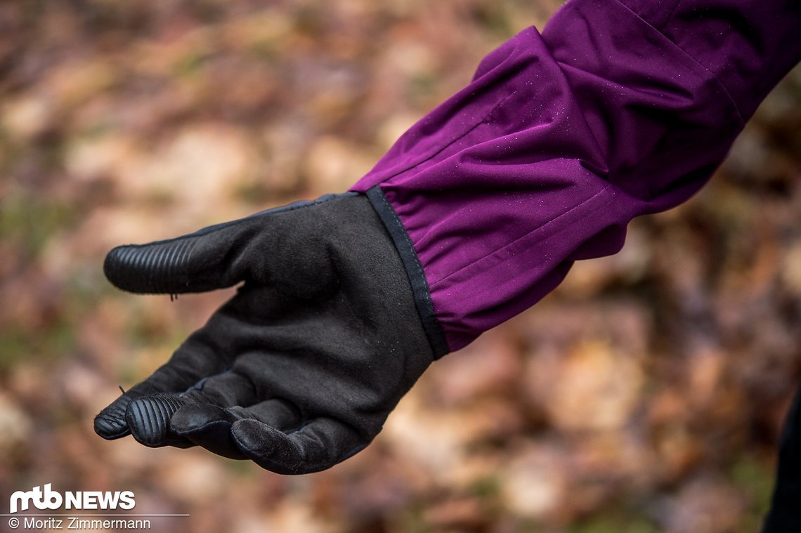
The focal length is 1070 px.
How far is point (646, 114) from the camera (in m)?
0.521
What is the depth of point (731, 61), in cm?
51.4
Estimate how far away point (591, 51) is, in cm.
51.9
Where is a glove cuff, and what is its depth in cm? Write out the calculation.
Pixel: (411, 270)
Edges: (377, 187), (445, 353)
Apparent size = √((445 - 377)² + (353 - 187)²) = 179 px
True size ≈ 8.8 cm
Depth = focal length · true size / apparent size = 1070 · 8.8 / 179 = 52.6 cm
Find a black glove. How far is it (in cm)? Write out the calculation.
Pixel: (277, 337)
Edges: (95, 423), (407, 277)
Apparent size = √((407 - 95)² + (423 - 277)²) = 344 px
True size ≈ 17.0 cm
Depth = focal length · true size / apparent size = 1070 · 17.0 / 344 = 52.9 cm
